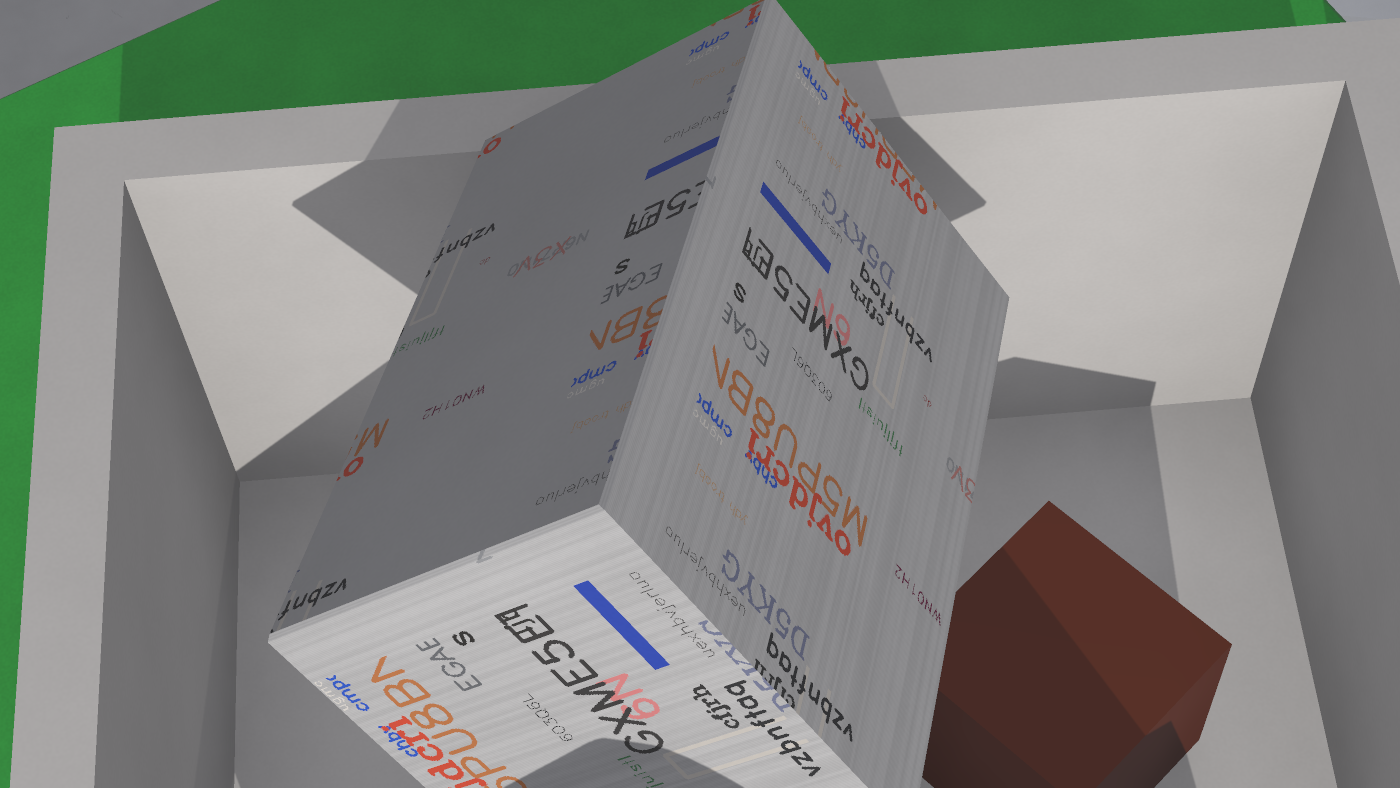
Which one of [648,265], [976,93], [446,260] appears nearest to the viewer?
[648,265]

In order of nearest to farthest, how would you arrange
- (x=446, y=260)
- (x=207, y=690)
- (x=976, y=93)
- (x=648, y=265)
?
1. (x=648, y=265)
2. (x=446, y=260)
3. (x=976, y=93)
4. (x=207, y=690)

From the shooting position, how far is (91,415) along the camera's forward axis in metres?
0.452

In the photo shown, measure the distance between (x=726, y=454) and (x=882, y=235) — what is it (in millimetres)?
79

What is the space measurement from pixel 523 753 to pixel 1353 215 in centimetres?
19.7

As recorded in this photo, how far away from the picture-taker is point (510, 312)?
1.370 feet

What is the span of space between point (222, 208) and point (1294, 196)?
214 mm

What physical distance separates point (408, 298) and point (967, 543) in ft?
0.453

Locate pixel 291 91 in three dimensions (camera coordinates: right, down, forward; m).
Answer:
(-0.103, -0.076, 0.640)

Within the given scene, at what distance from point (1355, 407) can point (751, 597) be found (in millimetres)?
170

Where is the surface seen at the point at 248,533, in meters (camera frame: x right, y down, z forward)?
(-0.102, 0.031, 0.571)

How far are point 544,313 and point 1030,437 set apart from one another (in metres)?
0.198

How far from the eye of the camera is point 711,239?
0.400 meters

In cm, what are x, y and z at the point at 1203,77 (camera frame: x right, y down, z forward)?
(9.6, -6.0, 48.3)

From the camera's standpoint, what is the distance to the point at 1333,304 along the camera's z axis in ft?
1.651

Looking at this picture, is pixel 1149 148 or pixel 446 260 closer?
pixel 446 260

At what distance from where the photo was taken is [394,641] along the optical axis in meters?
0.384

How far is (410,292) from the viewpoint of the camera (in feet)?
1.700

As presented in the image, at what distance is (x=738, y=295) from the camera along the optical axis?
0.401 metres

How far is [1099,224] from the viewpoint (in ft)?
1.695

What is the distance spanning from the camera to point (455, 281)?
44.1 cm

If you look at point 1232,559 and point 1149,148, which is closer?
point 1149,148
